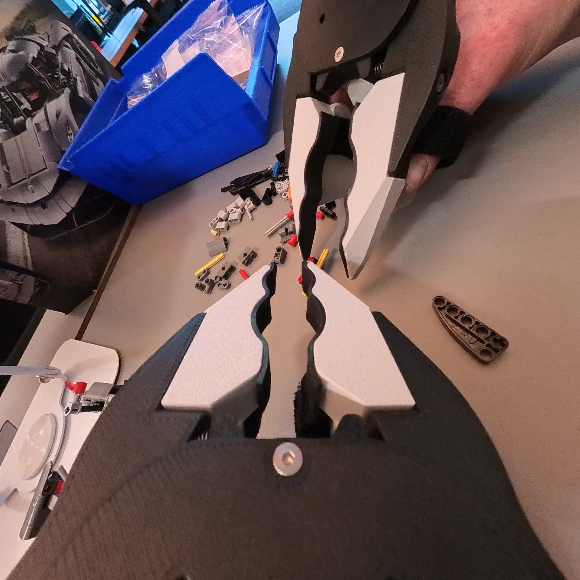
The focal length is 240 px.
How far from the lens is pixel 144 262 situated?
13.01 inches

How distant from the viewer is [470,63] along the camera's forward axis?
115mm

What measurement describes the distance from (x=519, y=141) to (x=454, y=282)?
10.6cm

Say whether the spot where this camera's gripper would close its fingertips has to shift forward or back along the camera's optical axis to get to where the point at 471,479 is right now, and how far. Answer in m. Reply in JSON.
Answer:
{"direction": "back", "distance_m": 0.102}

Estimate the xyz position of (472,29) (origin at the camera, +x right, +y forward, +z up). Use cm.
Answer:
(8.3, 11.0, 11.8)

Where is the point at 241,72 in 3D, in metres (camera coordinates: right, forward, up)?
(-0.065, 0.326, 0.292)

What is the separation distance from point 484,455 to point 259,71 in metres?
0.357

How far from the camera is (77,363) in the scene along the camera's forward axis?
0.304 metres

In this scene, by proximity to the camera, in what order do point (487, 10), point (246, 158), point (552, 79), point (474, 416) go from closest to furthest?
point (474, 416), point (487, 10), point (552, 79), point (246, 158)

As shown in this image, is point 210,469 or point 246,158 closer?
point 210,469

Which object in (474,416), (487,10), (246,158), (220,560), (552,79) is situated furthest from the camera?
(246,158)

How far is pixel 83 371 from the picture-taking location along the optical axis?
29.2 centimetres

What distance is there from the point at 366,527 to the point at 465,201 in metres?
0.185

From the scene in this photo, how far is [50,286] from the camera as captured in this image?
1.094 ft

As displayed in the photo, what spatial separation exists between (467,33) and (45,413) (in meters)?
0.492

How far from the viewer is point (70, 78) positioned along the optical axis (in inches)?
14.27

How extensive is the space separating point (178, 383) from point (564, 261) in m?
0.185

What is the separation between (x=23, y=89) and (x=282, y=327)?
1.514 ft

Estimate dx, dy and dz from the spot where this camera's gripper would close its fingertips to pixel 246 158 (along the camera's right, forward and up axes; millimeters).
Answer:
(-56, 157, 151)

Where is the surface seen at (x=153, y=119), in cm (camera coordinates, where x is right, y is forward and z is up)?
(-15.0, 26.6, 18.6)

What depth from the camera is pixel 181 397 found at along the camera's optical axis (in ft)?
0.212

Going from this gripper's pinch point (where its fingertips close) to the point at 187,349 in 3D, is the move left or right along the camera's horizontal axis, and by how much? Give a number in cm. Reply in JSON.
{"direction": "left", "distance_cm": 3.3}

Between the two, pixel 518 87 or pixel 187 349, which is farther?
pixel 518 87

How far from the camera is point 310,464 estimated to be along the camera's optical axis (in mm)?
49

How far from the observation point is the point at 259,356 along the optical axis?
0.076 meters

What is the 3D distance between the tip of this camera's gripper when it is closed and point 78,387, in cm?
19.6

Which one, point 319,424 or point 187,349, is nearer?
point 187,349
